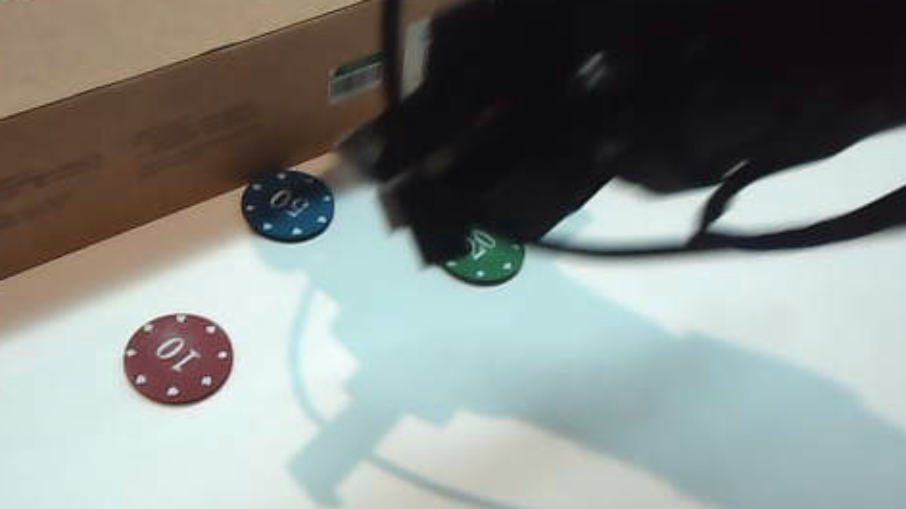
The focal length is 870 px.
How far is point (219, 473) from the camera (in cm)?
28.8
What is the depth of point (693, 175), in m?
0.20
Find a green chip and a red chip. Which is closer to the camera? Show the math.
Green chip: pixel (486, 256), depth ~ 35.0 cm
Red chip: pixel (179, 358), depth ~ 31.0 cm
Compare the depths: 31.0 < 35.0
Closer to the camera: red chip
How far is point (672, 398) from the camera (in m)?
0.32
